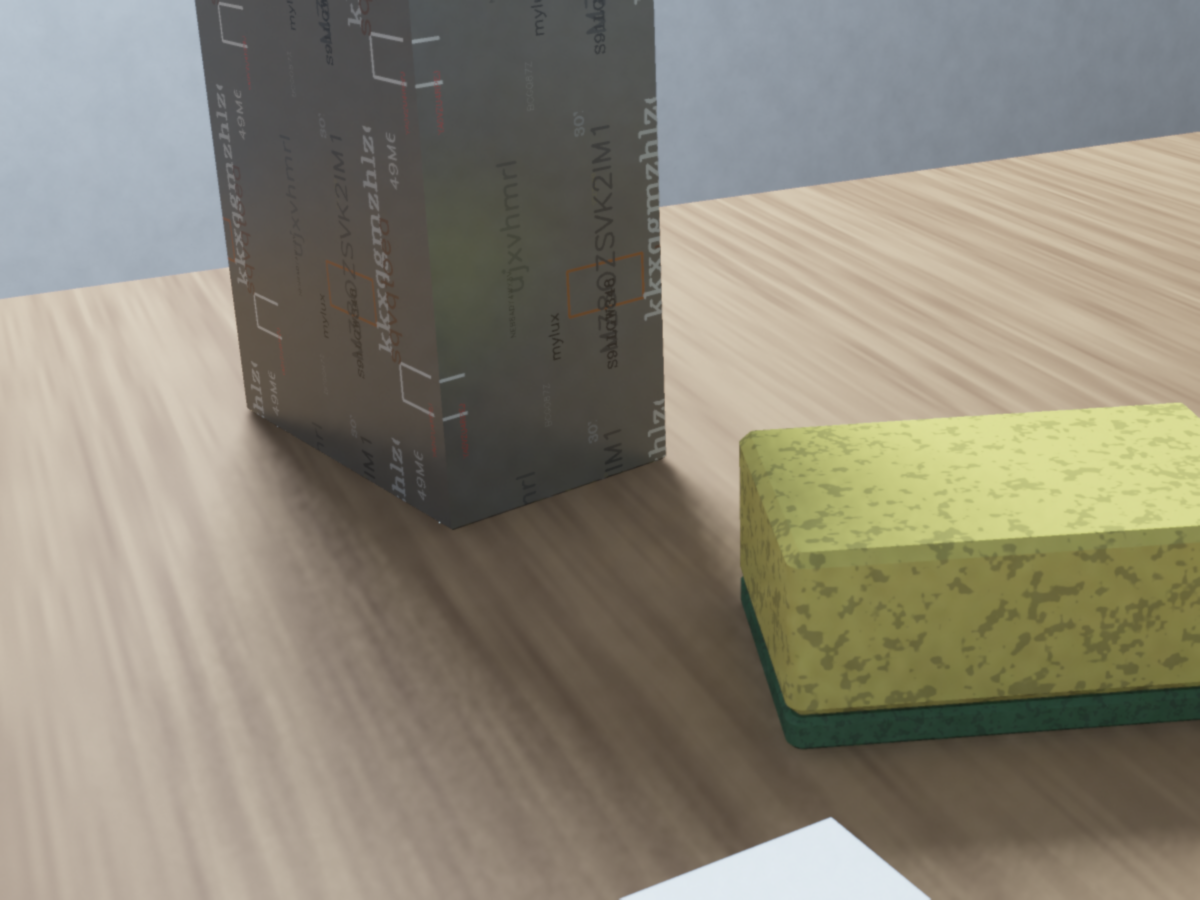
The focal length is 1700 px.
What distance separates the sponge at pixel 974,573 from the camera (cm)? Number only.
26.7
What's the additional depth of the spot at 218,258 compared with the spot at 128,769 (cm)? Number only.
283.9
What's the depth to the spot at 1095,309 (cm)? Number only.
48.1
